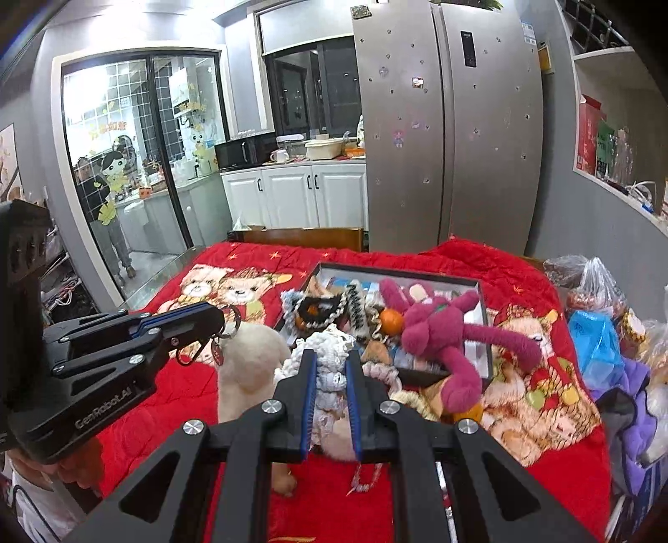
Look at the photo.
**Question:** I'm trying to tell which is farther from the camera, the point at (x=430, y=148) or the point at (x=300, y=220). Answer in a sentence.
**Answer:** Of the point at (x=430, y=148) and the point at (x=300, y=220), the camera is farther from the point at (x=300, y=220).

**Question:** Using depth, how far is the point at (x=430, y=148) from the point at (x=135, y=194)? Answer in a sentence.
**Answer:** The 3D distance between the point at (x=430, y=148) and the point at (x=135, y=194) comes to 3.25 m.

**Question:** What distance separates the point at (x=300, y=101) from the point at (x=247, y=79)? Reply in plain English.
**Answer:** Straight-line distance, the point at (x=300, y=101) to the point at (x=247, y=79): 0.57 m.

